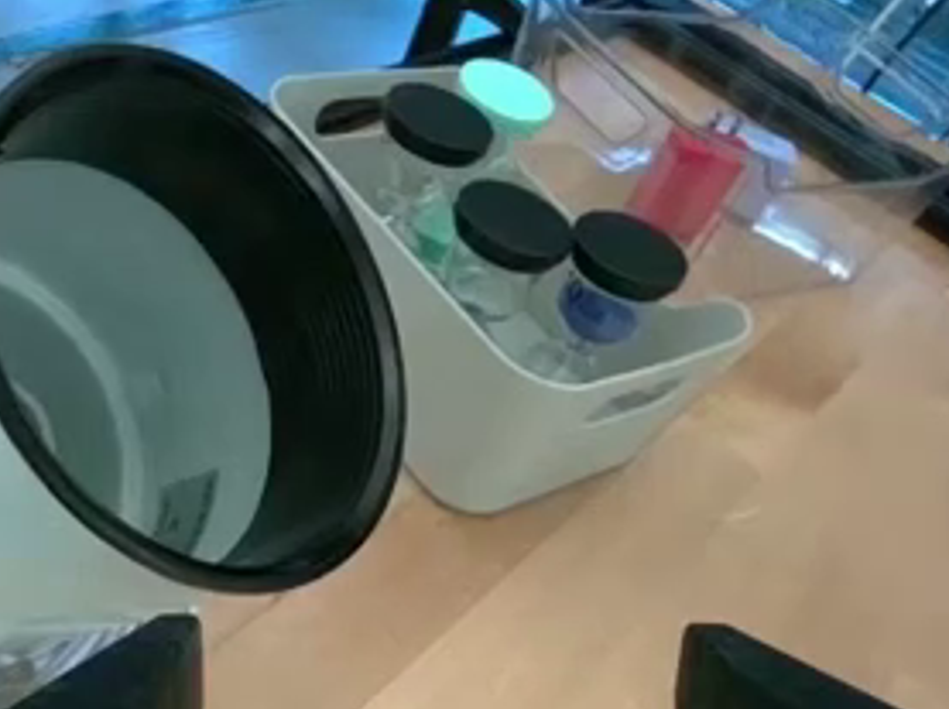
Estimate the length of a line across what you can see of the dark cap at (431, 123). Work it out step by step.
True span ≈ 4.4 cm
Endpoints: (384, 99), (485, 150)
Span in pixels = √((485 - 384)² + (150 - 99)²) = 113 px
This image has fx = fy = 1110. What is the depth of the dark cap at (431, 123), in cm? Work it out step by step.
Distance from the camera = focal length · true span / span in pixels = 1110 · 4.4 / 113 = 43.2 cm
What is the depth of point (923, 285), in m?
0.709
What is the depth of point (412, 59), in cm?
72.9
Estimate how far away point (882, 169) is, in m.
0.773
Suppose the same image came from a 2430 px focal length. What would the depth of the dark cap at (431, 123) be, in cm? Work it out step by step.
Distance from the camera = focal length · true span / span in pixels = 2430 · 4.4 / 113 = 94.6 cm
